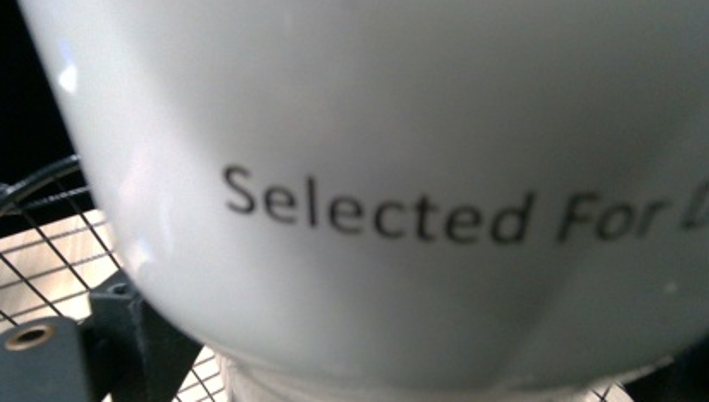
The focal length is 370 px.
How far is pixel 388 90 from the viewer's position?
3.9 cm

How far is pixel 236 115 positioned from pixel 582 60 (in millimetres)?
37

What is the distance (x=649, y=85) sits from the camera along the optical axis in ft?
0.124

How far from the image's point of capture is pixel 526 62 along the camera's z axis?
0.122ft

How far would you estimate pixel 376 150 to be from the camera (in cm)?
4.1

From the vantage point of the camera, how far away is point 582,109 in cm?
3.9

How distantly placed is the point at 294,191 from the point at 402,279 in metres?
0.018

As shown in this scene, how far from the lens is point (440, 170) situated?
0.042 metres

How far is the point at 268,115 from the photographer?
42 mm

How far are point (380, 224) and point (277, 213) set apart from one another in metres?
0.013

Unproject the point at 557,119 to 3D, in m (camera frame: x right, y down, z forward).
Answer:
(0.021, -0.009, 0.039)

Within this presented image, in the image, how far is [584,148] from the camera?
0.132 ft

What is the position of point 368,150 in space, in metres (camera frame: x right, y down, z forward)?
(0.002, -0.006, 0.042)

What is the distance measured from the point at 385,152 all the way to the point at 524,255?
2.2 centimetres

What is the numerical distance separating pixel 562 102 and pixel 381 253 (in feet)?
0.085

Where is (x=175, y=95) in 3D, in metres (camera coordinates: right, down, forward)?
(-0.021, -0.012, 0.043)

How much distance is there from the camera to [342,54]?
38mm

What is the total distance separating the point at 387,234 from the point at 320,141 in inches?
0.54
